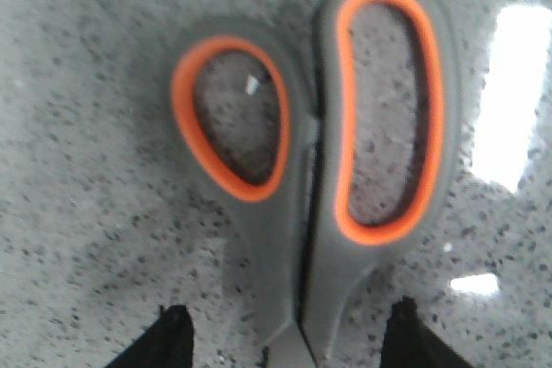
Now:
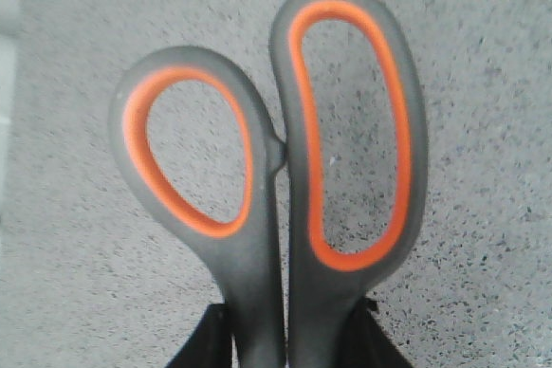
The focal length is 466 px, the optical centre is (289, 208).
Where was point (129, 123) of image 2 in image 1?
moved
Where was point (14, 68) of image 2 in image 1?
out of view
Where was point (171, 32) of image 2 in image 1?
out of view
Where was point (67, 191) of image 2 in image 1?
out of view
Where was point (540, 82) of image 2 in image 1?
out of view
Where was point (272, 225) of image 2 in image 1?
moved
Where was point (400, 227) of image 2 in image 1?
moved
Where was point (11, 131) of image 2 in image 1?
out of view
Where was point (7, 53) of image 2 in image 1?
out of view
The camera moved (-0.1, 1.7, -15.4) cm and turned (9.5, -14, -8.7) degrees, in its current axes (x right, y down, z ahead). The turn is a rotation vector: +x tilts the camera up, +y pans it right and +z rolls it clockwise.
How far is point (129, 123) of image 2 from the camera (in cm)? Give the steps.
In image 1: it moved, so can't triangulate
Depth ≈ 10.4 cm
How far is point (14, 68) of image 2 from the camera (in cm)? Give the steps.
In image 1: out of view, so can't triangulate
Depth ≈ 38.9 cm
